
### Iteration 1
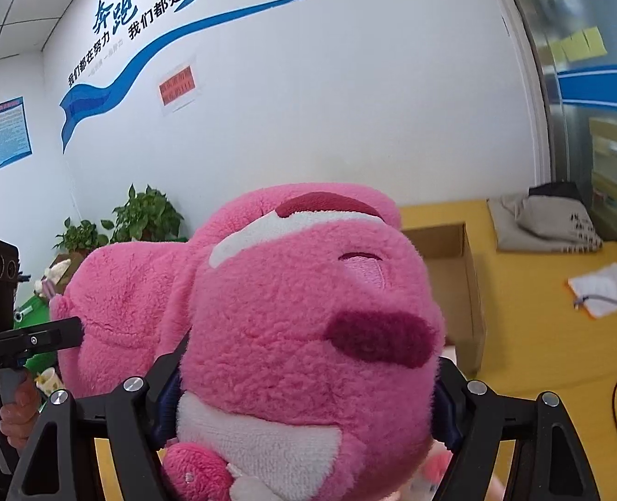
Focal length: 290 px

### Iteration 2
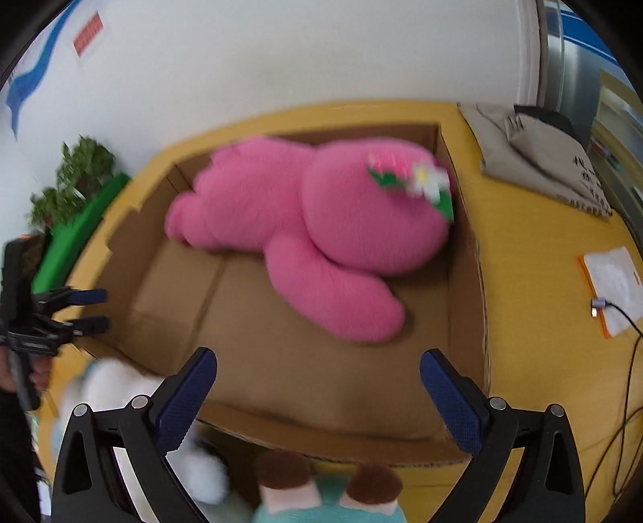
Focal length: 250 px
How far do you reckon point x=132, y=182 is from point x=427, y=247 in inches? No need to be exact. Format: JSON {"answer_in": 38}
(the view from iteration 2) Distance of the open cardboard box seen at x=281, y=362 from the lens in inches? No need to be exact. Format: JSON {"answer_in": 9}
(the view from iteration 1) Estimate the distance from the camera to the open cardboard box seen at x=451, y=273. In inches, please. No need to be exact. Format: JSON {"answer_in": 21}
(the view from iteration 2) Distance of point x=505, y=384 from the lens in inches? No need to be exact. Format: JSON {"answer_in": 6}
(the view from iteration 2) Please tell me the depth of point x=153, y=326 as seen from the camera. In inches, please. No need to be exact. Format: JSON {"answer_in": 11}
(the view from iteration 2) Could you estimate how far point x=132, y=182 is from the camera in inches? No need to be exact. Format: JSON {"answer_in": 26}
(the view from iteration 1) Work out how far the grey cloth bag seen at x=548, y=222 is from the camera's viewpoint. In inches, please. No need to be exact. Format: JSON {"answer_in": 20}
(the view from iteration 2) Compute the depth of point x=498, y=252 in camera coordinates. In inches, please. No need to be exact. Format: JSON {"answer_in": 9}
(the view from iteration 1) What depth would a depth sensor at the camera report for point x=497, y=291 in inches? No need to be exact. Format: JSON {"answer_in": 18}
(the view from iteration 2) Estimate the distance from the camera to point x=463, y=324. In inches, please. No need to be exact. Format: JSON {"answer_in": 7}
